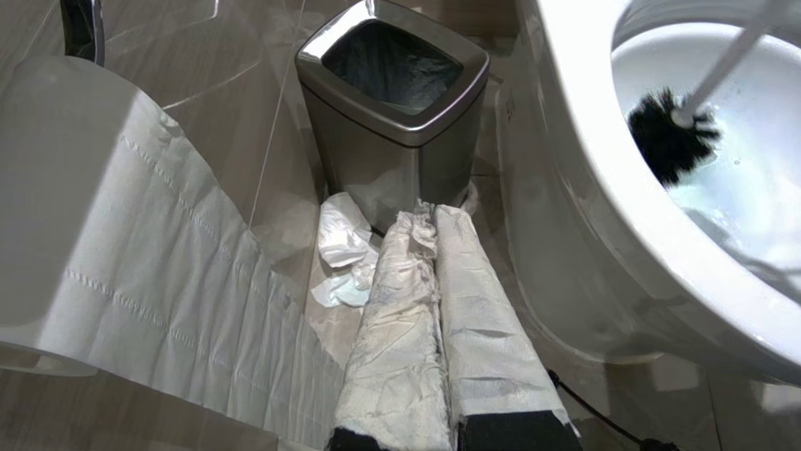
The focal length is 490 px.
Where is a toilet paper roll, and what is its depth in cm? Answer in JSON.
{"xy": [12, 202], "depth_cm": 15.2}
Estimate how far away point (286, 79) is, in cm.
65.0
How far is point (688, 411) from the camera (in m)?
0.735
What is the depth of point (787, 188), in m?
0.520
